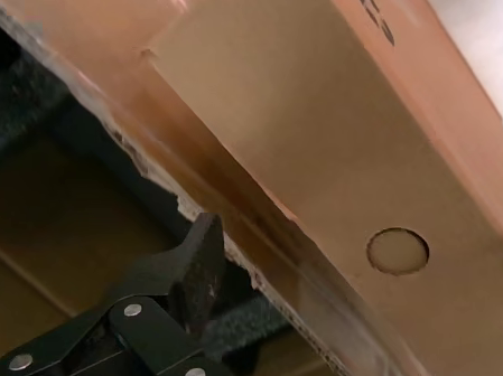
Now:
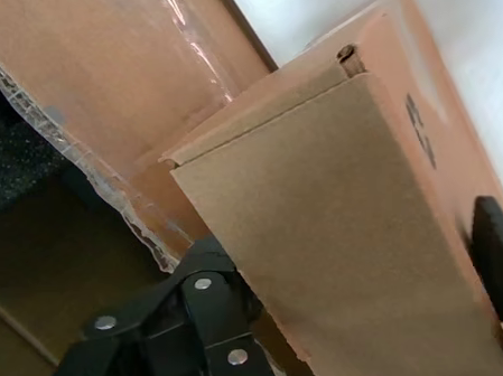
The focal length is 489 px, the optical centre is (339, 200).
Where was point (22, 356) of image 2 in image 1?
[25, 297]
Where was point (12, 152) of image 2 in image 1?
[0, 99]
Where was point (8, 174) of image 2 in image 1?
out of view
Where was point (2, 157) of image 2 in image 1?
out of view
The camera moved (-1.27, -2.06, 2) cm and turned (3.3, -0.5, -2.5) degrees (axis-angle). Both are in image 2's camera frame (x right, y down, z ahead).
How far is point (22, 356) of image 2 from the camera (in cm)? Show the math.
Match in image 1: (25, 297)
Lens distortion: small
With the camera's turn undone = (25, 297) rotated by (-3.3, 0.5, 2.5) degrees = (23, 312)
Disparity in y = 312 - 356 = -44 px
Pixels from centre = 312 - 200 = 112 px
Depth = (focal length × move down - pixels from centre × move ahead) / disparity = (489 × (-2.06) - 112 × 2) / (-44) = (-1007.34 - 224) / (-44) = -1231.34 / (-44) = 28.0 cm
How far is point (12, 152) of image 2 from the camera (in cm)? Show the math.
Match in image 1: (0, 99)
Lens distortion: small
With the camera's turn undone = (0, 99) rotated by (-3.3, 0.5, 2.5) degrees = (14, 114)
Disparity in y = 114 - 152 = -38 px
Pixels from centre = 114 - 200 = -86 px
Depth = (focal length × move down - pixels from centre × move ahead) / disparity = (489 × (-2.06) - (-86) × 2) / (-38) = (-1007.34 - (-172)) / (-38) = -835.34 / (-38) = 22.0 cm
